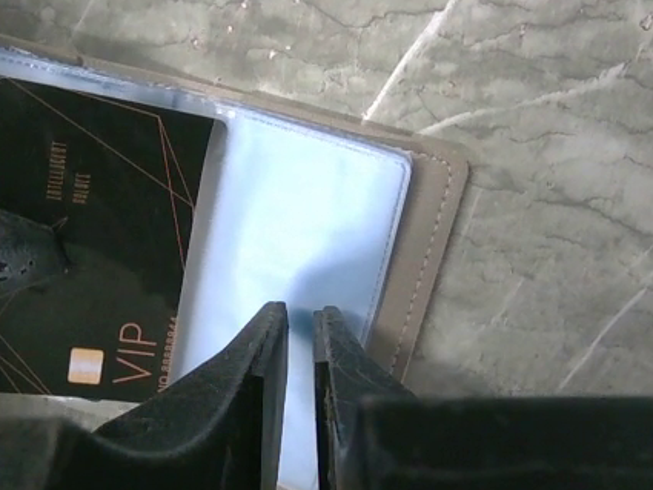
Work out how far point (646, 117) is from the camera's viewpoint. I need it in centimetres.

13.0 centimetres

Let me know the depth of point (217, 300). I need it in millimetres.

161 millimetres

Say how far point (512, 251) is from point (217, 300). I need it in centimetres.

7.6 centimetres

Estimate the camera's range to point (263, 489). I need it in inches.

3.9 inches

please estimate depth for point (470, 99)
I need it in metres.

0.139 metres

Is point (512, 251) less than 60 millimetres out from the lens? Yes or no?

No

